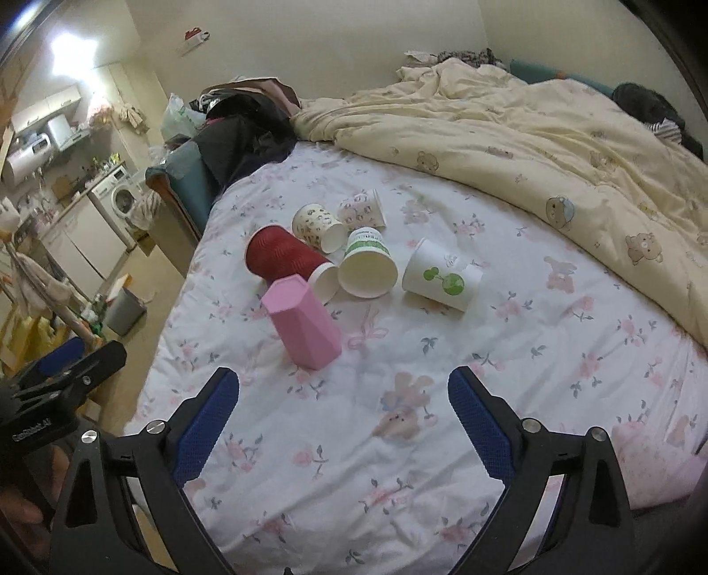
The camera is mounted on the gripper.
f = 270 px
Let me know the depth of the pink cup at (305, 328).
A) 48.3 inches
B) 17.5 inches
C) 10.5 inches
D) 29.1 inches
C)
Sanity check: how long is the pink cup at (305, 328) really?
A) 2.3 inches
B) 8.4 inches
C) 4.4 inches
C)
What does the pink cup at (305, 328) measure across?
A) 0.5 inches
B) 2.2 inches
C) 1.0 inches
D) 4.7 inches
B)
What's nearer the camera in this picture, the floral white bedsheet at (298, 486) or the red cup at (276, 254)?
A) the floral white bedsheet
B) the red cup
A)
